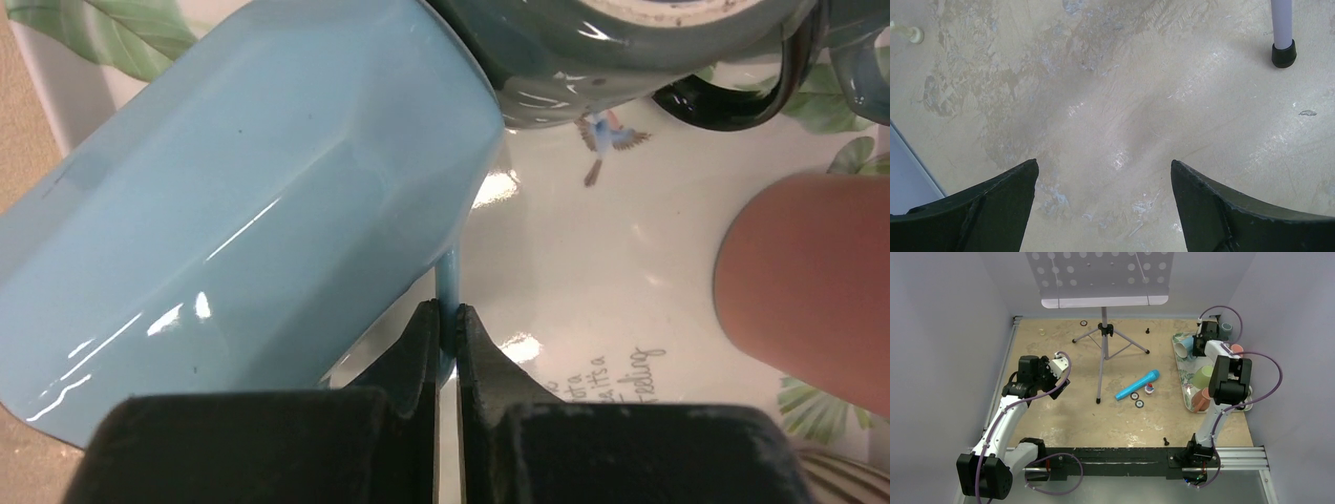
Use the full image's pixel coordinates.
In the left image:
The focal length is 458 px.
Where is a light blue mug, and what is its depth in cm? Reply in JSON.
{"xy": [241, 199], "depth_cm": 8.9}
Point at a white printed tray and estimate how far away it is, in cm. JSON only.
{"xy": [587, 294], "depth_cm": 18.1}
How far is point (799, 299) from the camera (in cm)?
15.1
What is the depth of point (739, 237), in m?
0.177
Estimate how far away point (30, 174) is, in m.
0.152
